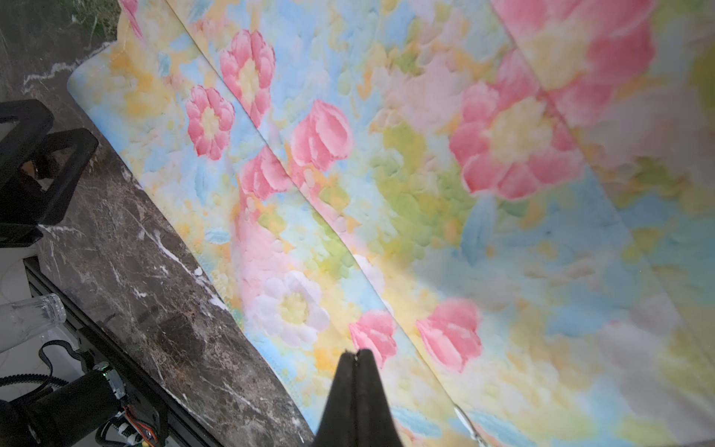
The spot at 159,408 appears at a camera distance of 29.4 centimeters.
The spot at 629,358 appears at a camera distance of 9.4 centimeters.
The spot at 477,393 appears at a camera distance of 11.9 centimeters.
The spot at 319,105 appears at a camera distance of 11.8 centimeters.
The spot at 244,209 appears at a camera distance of 15.9 centimeters.
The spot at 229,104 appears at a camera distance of 14.9 centimeters.
